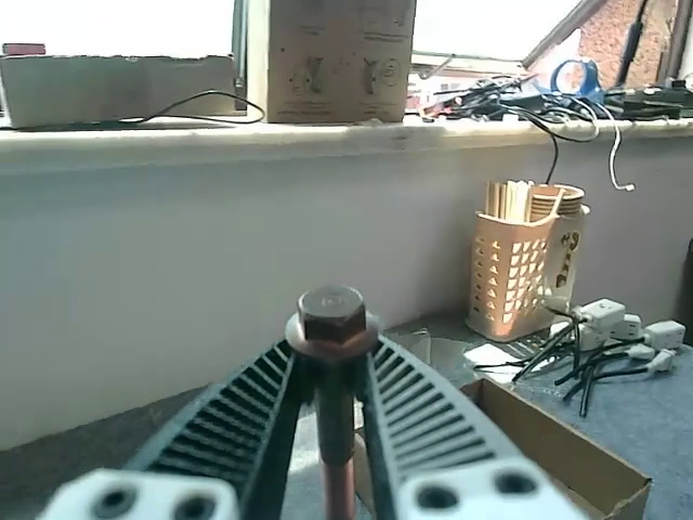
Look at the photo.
Query: Point (585, 242) and point (225, 317): which is further from the camera?
Result: Point (585, 242).
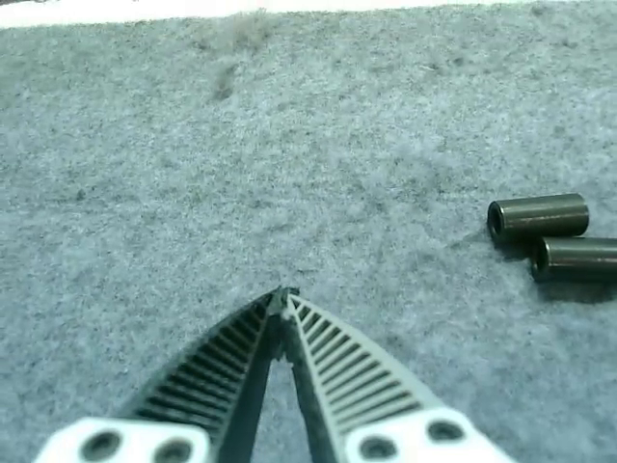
Query: Point (30, 202) and point (402, 233): which is further from the camera?
Result: Point (30, 202).
